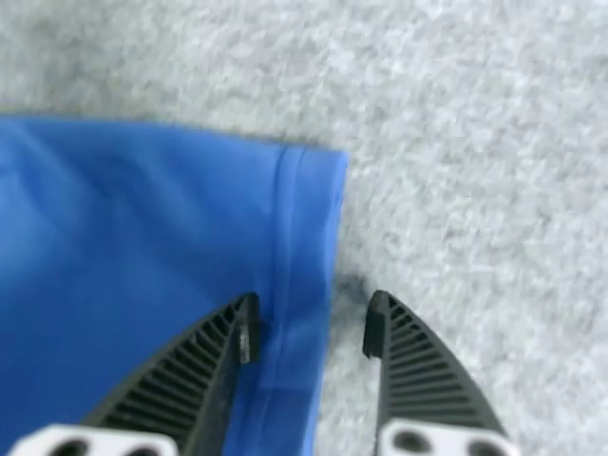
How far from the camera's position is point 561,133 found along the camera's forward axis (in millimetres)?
138

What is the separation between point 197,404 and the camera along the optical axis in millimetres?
86

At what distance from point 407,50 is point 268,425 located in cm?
12.5

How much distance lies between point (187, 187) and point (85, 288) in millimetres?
43

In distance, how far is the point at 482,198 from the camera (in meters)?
0.135

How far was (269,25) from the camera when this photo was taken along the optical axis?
0.148m

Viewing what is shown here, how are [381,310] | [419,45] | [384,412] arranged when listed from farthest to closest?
[419,45] > [381,310] > [384,412]

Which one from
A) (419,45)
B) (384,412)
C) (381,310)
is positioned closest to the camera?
(384,412)

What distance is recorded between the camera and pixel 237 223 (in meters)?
0.130

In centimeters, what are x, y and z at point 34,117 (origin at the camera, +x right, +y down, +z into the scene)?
(-8.5, -3.4, 13.3)

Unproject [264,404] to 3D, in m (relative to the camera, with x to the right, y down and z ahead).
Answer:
(-0.013, 0.051, 0.123)

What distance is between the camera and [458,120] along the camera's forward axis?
0.139m

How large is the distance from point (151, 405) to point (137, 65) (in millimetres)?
114

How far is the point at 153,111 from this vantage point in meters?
0.145

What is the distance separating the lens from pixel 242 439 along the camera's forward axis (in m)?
0.122

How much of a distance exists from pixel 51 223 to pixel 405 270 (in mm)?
109

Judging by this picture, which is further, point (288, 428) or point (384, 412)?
point (288, 428)

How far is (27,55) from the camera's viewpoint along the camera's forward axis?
0.491 ft

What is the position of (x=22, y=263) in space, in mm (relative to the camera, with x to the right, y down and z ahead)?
(-86, 11, 128)

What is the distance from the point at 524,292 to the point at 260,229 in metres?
0.083

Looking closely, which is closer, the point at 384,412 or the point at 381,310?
the point at 384,412

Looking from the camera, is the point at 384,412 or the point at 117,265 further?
the point at 117,265

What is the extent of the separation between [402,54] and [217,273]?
94 millimetres
